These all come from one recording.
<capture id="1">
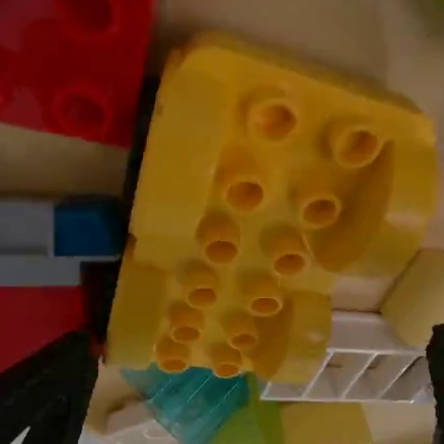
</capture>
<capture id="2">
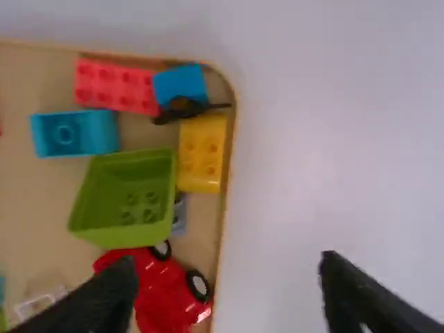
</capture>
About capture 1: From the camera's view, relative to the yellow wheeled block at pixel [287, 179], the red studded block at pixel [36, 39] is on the left.
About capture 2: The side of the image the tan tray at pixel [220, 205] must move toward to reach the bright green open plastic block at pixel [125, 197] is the left.
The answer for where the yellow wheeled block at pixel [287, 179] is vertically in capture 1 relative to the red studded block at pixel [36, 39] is down.
